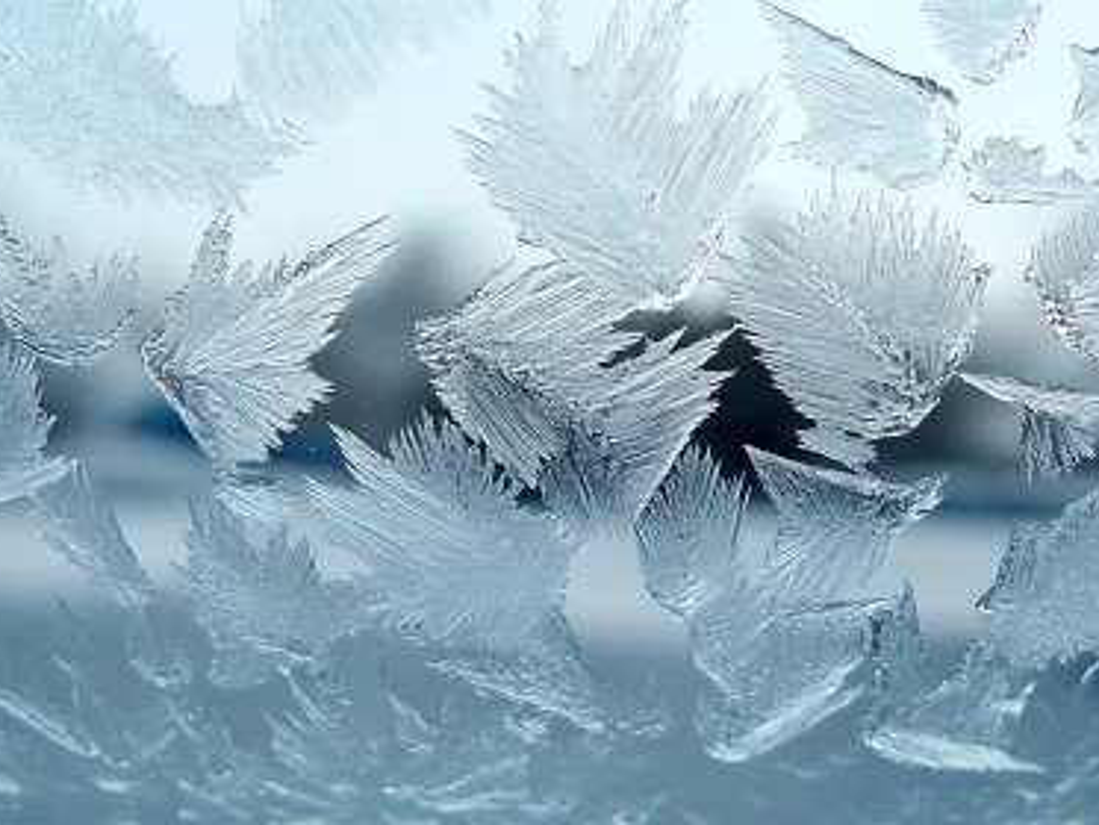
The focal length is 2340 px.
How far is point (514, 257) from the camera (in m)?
0.18
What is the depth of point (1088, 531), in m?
0.19
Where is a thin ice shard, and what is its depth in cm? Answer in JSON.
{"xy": [858, 319], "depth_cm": 18.4}
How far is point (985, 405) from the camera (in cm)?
18.9
